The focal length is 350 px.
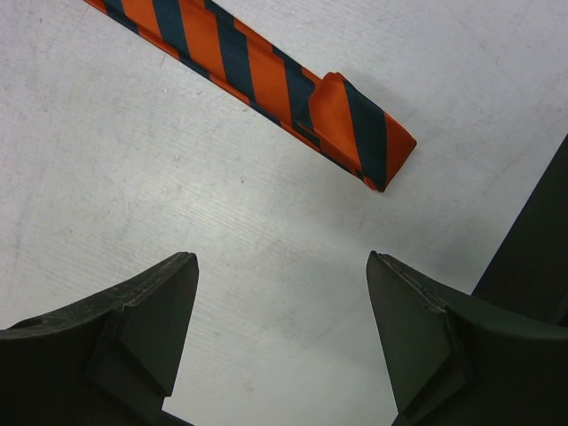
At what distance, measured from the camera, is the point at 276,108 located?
9.73 inches

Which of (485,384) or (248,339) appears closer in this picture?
(485,384)

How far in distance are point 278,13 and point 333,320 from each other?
0.232 m

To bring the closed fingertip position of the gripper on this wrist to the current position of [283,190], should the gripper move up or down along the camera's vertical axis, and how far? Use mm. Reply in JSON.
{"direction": "up", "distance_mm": 35}

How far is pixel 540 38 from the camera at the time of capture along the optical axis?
227 millimetres

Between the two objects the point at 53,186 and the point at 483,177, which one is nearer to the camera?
the point at 483,177

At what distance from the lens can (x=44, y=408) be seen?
0.198ft

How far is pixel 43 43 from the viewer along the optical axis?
10.35 inches

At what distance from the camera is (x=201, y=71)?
0.252 meters

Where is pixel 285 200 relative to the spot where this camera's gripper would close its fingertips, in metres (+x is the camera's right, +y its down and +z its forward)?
(0.005, -0.028, 0.116)

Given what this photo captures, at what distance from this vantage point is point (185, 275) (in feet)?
0.437

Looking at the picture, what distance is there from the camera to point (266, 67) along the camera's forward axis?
24.2 cm

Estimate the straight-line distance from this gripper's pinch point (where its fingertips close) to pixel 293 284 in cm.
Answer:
13.4

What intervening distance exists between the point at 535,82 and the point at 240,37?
0.666 ft

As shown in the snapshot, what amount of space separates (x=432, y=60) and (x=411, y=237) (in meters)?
0.125

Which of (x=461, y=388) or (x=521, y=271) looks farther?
(x=521, y=271)

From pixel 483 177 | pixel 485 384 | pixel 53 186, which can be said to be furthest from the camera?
pixel 53 186

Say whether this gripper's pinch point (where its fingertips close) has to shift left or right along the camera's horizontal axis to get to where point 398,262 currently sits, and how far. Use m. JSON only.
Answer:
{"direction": "right", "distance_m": 0.044}

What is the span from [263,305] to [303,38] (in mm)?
203

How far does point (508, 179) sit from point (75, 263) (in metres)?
0.346

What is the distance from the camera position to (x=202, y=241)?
10.97 inches

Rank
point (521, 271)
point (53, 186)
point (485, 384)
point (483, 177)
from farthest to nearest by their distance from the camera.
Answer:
point (53, 186)
point (483, 177)
point (521, 271)
point (485, 384)

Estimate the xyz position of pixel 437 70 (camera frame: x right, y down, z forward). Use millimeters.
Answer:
(106, -97, 237)

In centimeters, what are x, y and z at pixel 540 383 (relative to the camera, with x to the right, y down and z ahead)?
(3.9, 2.6, 5.3)

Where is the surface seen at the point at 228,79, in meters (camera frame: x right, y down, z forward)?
(-0.038, -0.094, 0.247)

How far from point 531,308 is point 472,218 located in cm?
7.4

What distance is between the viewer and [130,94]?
263mm
